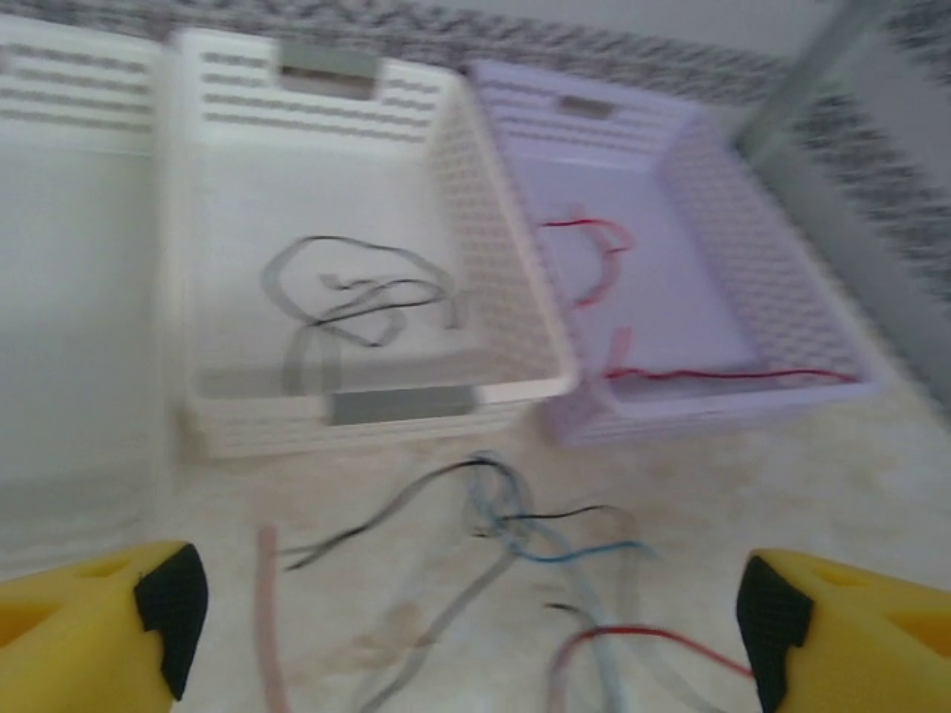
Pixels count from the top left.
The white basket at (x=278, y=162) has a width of 0.215 m.
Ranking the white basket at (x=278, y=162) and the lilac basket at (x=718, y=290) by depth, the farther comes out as the lilac basket.
